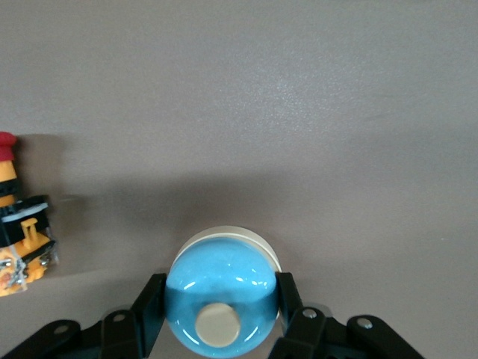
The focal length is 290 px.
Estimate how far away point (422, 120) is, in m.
0.16
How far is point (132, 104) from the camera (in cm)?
15.2
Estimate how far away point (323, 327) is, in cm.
10.5
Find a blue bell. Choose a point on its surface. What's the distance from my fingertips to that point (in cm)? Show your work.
Where the fingertips would meet: pixel (221, 286), depth ≈ 16.4 cm
Blue bell: pixel (222, 292), depth ≈ 12.6 cm
Ahead = object depth - fingertip depth = 12.6 - 16.4 = -3.8 cm
Right of the fingertips ≈ 0.3 cm
Down from the fingertips ≈ -1.1 cm
Distance = √(ahead² + right² + down²) = √((-3.8)² + 0.3² + (-1.1)²) = 4.0 cm
